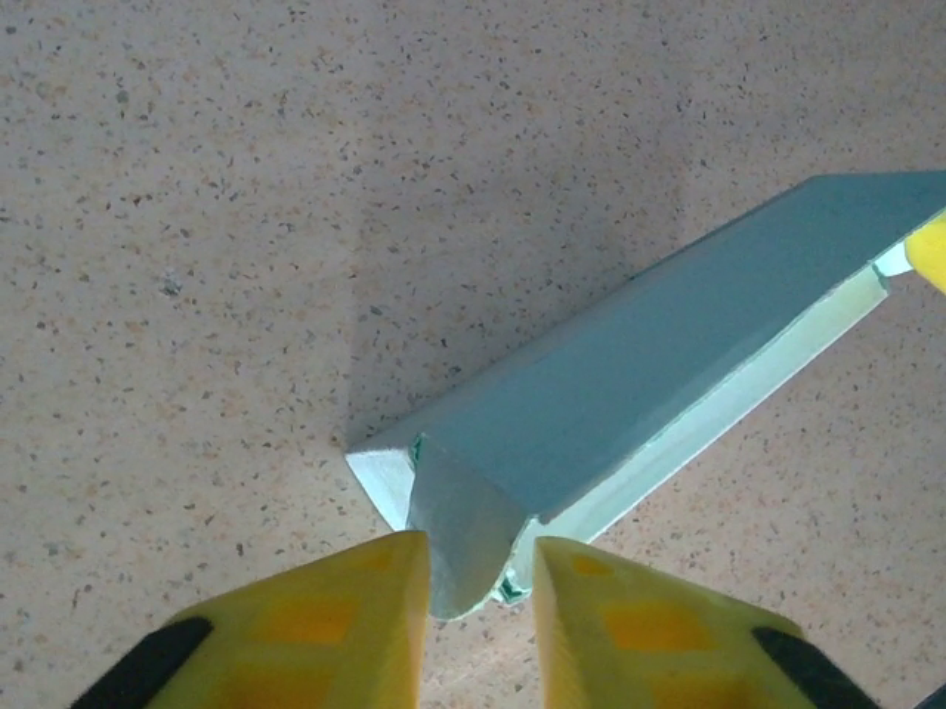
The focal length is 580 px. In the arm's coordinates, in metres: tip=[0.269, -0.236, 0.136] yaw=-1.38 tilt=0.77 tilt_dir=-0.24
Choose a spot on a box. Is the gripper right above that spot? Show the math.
Box: pixel (665, 356)
Going straight down, the gripper lands at: (479, 564)
Error right in the picture ≈ 0.039 m
Error up in the picture ≈ 0.037 m
Picture right, in the arm's axes = (cos(yaw), sin(yaw)) = (cos(-1.38), sin(-1.38)) = (0.190, -0.982)
Picture up, in the arm's axes = (-sin(yaw), cos(yaw)) = (0.982, 0.190)
Move = error right · picture right + error up · picture up = 0.039 · (0.190, -0.982) + 0.037 · (0.982, 0.190) = (0.044, -0.031) m
New position = tip + move = (0.269, -0.236) + (0.044, -0.031) = (0.313, -0.267) m
Length of the move = √(0.044² + (-0.031)²) = 0.054 m
Lined up (within 0.02 m)? 0.054 ≥ 0.02, so no
